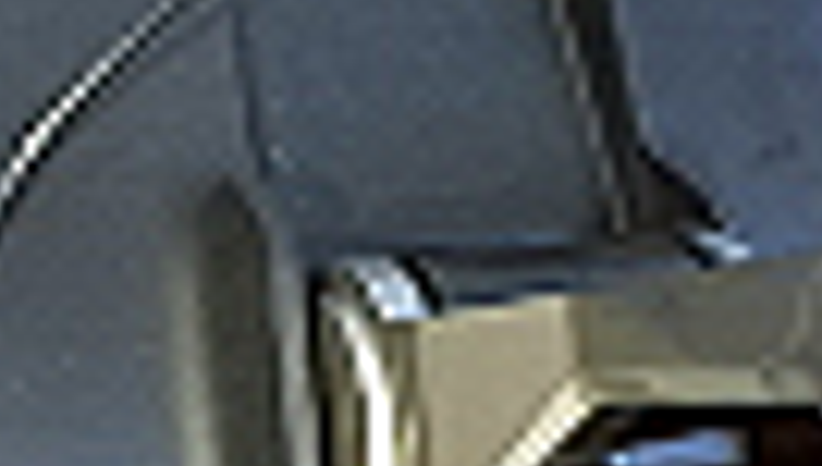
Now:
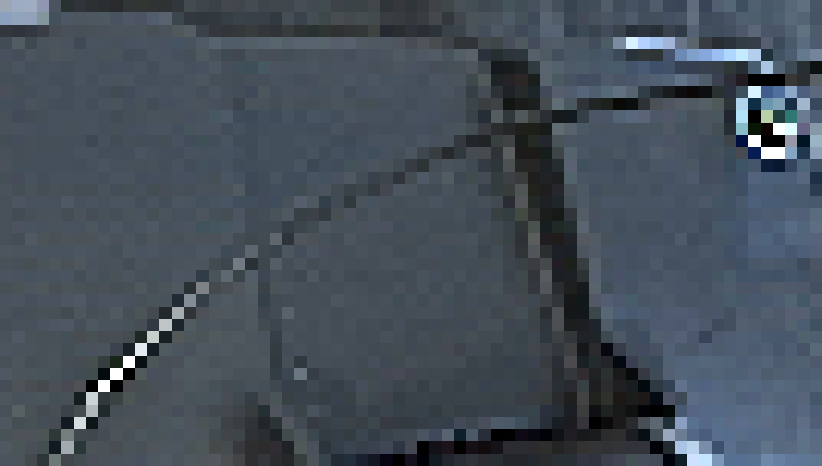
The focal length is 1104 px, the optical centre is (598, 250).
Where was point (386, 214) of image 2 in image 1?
out of view
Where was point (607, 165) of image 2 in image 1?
out of view
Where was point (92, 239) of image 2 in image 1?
out of view
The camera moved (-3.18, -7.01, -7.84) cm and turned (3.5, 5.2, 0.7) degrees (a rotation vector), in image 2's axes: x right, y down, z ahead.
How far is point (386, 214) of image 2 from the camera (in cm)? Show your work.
Same point in image 1: out of view, so can't triangulate
Depth: about 62.0 cm
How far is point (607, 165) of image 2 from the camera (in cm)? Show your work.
Same point in image 1: out of view, so can't triangulate
Depth: about 68.0 cm
